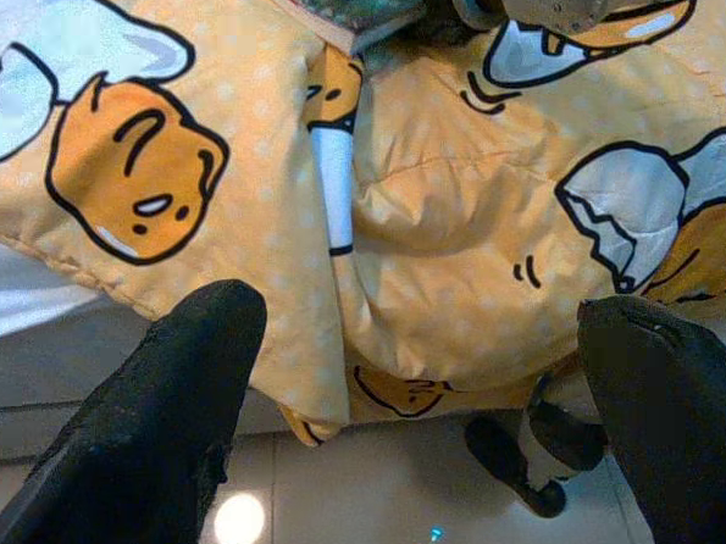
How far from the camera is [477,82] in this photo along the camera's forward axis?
0.372 metres

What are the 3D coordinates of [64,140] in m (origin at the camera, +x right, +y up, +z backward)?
(-0.197, 0.086, -0.332)

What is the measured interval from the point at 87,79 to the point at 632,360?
0.388 metres

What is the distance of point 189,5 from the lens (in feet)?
1.172

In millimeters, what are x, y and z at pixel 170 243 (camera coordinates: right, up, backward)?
(-123, 18, -323)

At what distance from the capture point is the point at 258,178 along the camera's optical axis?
299 millimetres

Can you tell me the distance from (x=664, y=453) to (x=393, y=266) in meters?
0.294

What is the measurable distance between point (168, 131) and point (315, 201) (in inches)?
4.07

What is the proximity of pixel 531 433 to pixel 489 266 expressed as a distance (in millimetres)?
311

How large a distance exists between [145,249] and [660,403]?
32.0 cm

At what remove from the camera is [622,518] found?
728 millimetres

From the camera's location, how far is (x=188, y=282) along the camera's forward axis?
0.321 metres

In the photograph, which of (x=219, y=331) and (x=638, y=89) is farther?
(x=638, y=89)

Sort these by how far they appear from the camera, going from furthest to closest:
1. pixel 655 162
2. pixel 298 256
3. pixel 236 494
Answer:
pixel 236 494 > pixel 655 162 > pixel 298 256

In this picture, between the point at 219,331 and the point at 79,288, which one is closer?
the point at 219,331

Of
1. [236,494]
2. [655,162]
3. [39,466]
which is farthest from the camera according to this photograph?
[236,494]

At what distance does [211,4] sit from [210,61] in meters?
0.063

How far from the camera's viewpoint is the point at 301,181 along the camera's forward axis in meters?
0.300

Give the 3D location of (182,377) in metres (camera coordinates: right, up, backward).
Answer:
(-0.025, -0.014, -0.069)

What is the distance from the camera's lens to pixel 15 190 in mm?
334

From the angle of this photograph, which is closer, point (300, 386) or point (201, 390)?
point (201, 390)

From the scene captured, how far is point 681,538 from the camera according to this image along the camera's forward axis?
0.220 feet

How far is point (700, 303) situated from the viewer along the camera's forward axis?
0.459m
